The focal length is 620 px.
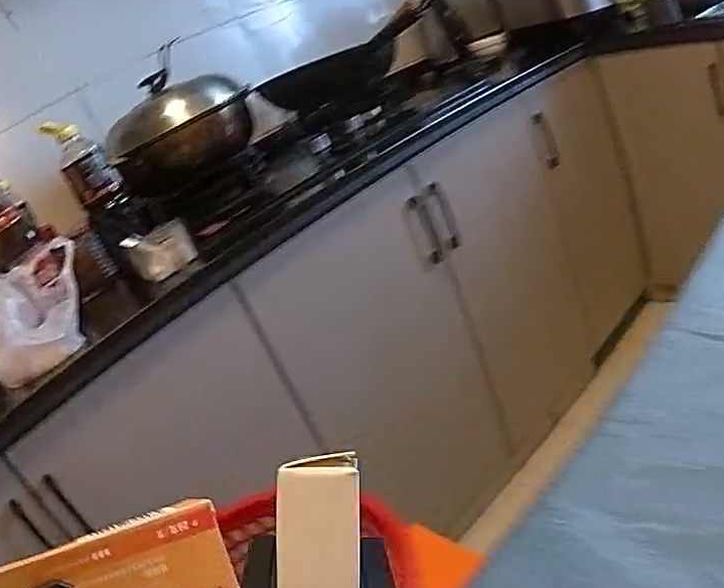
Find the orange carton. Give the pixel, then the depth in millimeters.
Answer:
(118, 584), 191 millimeters

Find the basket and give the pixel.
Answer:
(404, 568)

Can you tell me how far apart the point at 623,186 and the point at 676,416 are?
54.56 inches

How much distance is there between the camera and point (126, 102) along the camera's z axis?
4.097 feet

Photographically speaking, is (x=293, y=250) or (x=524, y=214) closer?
(x=293, y=250)

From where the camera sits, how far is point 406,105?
1.313 m

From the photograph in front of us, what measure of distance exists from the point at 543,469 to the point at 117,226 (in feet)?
3.330

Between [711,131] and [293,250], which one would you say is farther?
[711,131]

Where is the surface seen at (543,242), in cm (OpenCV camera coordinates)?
(39.8, -12.1, 132.2)

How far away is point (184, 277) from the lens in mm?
812

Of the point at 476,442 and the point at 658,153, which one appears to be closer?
the point at 476,442

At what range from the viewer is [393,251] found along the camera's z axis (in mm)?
1035

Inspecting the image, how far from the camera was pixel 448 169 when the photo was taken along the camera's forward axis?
1116mm

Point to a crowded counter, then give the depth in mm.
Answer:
(138, 262), 844 mm

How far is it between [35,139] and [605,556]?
124.8cm

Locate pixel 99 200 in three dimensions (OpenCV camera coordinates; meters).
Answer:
(-0.393, -0.152, 0.873)

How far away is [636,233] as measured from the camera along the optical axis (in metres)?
1.633

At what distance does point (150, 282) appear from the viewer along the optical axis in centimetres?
85.6

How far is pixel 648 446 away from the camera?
319 millimetres

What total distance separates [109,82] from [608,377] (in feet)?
4.536
